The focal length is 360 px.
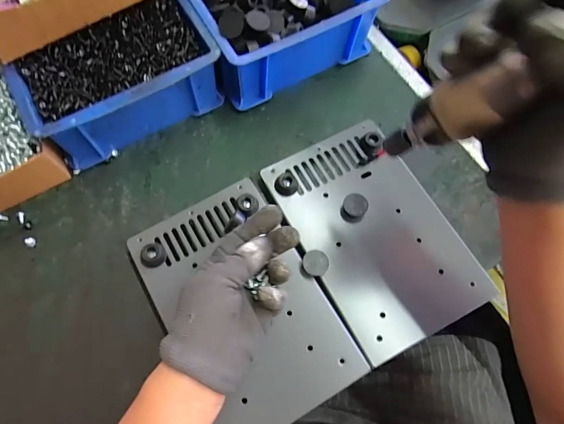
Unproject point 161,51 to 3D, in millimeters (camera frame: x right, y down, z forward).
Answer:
(-130, -172, 386)

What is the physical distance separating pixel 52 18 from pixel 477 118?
382 mm

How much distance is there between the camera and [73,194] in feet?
1.309

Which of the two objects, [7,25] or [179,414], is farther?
[7,25]

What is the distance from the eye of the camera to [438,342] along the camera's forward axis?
0.525 m

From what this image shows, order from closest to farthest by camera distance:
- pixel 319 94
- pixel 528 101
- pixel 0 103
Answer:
pixel 528 101 → pixel 0 103 → pixel 319 94

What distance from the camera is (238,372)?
0.859 ft

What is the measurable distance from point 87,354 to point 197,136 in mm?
268

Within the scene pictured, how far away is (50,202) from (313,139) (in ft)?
1.031

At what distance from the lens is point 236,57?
37.1cm

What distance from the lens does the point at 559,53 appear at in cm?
16.4

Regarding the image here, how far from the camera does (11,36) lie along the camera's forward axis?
33.2 centimetres

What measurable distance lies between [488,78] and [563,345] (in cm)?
18.0

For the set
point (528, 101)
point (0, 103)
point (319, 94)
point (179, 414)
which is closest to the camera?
point (528, 101)

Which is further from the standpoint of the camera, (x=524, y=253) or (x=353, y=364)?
(x=353, y=364)

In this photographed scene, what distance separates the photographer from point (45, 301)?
1.171 feet

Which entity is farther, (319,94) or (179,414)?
(319,94)

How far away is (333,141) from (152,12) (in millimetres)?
250

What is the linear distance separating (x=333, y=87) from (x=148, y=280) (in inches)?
12.75

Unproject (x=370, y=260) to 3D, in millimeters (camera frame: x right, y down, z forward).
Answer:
(89, 49, 376)

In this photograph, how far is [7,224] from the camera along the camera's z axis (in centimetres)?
38.3

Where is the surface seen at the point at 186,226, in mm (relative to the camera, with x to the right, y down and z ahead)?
(-102, 15, 377)

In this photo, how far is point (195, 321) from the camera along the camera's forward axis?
24.4 cm
